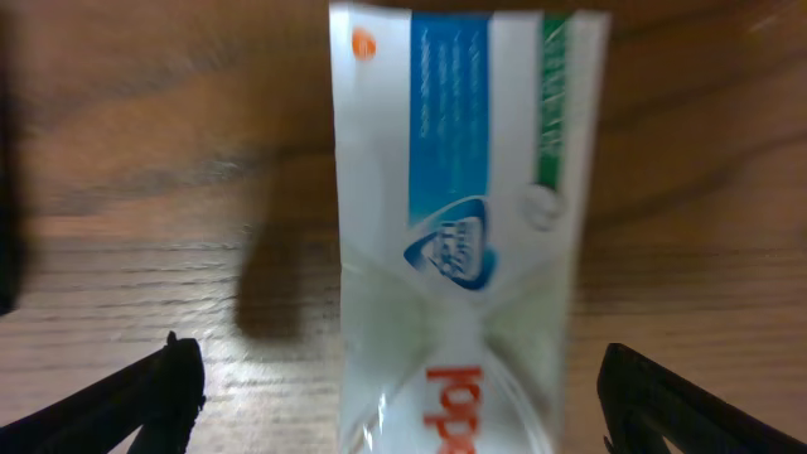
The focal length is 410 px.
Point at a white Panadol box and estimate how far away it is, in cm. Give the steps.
Position in the image: (467, 88)
Edges: (340, 228), (577, 235)
Apparent size = sqrt((577 - 340)^2 + (235 - 228)^2) = 237 px
Real size ≈ 6.2 cm
Depth = focal length * real size / apparent size = 410 * 6.2 / 237 = 10.7 cm
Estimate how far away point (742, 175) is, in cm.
10.6
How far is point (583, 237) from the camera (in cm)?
10.8
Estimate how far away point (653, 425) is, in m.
0.077
